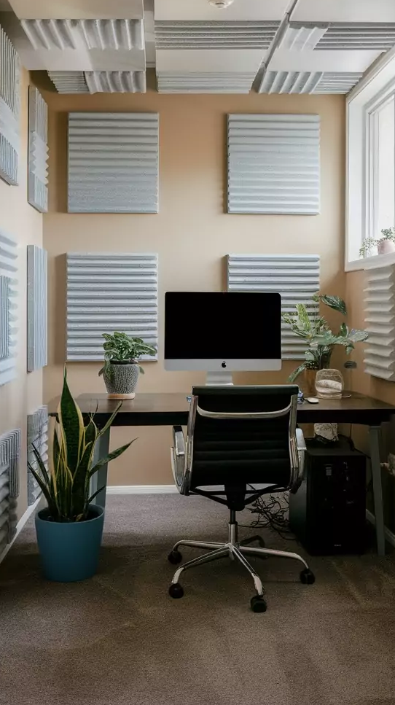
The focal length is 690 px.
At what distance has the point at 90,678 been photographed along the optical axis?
2521 millimetres

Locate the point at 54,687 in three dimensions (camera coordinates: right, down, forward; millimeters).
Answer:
(-488, 1138, 2470)

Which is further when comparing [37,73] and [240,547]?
[37,73]

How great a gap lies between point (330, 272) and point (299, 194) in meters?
0.59

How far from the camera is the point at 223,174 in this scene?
476 centimetres

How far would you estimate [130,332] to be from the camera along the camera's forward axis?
15.7 ft

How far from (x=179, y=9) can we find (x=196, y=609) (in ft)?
8.96

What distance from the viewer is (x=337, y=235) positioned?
4809 mm

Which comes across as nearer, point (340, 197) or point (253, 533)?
point (253, 533)

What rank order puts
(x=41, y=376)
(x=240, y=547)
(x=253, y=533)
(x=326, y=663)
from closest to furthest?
(x=326, y=663) < (x=240, y=547) < (x=253, y=533) < (x=41, y=376)

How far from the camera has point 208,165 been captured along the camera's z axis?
4753 millimetres

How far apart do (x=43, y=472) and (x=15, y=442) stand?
527 mm

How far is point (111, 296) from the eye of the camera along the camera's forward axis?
476 centimetres

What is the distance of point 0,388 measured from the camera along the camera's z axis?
3.62 metres

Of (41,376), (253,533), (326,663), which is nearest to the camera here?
(326,663)

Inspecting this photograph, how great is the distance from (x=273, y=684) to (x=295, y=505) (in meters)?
1.50

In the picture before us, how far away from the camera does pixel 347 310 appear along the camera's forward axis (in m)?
4.80

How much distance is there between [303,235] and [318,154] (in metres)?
0.57

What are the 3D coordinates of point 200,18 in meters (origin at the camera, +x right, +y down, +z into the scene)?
(0.02, -1.64, 3.31)

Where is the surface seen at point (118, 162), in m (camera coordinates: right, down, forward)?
(-0.54, -1.30, 4.70)

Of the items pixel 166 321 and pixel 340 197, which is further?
pixel 340 197

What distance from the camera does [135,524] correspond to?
4.21 m

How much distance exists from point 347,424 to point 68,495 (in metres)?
2.06
